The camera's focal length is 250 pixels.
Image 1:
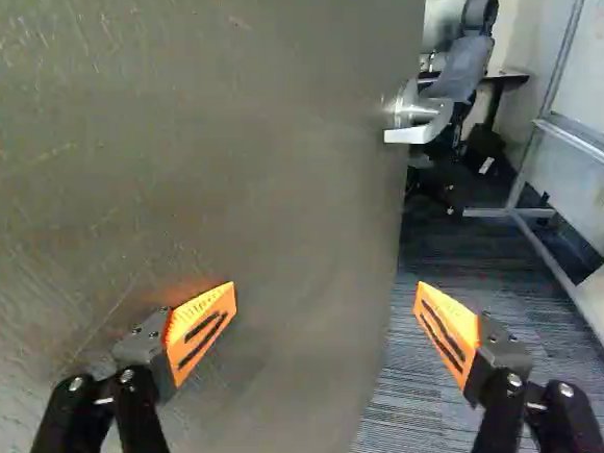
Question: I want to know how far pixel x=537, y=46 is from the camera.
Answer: Roughly 170.0 centimetres.

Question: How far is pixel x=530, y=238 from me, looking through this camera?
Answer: It's 131.4 centimetres away.

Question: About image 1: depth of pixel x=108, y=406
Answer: That's 10.1 centimetres.

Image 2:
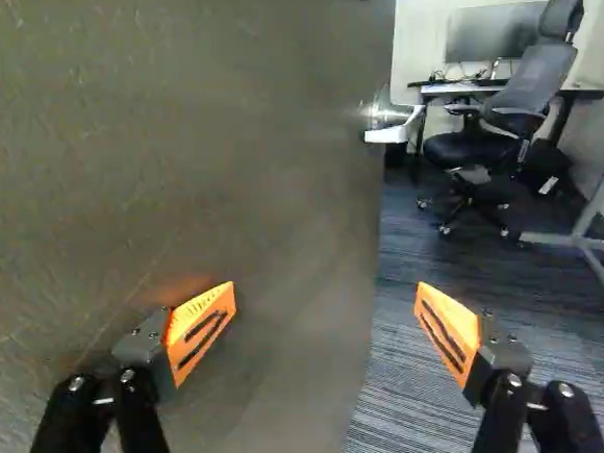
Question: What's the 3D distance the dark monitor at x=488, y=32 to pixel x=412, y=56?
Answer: It's about 60.4 centimetres.

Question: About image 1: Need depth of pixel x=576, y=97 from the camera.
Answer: Looks like 99.1 centimetres.

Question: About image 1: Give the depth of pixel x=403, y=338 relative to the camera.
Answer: Maybe 106.7 centimetres.

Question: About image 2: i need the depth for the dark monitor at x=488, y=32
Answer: 183.6 centimetres from the camera.

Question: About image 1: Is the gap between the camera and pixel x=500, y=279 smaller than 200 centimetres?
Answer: Yes

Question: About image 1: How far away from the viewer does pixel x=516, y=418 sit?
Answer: About 8.1 centimetres from the camera.

